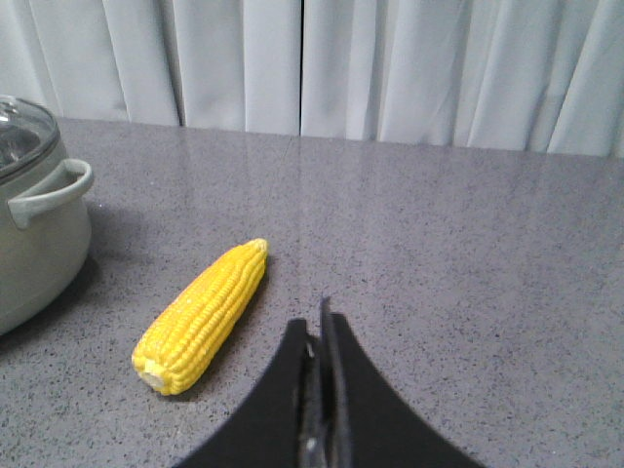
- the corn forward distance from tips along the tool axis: 18 cm.
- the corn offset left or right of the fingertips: Left by 9 cm.
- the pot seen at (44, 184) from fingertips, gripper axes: Left by 20 cm, down by 3 cm, forward by 25 cm.
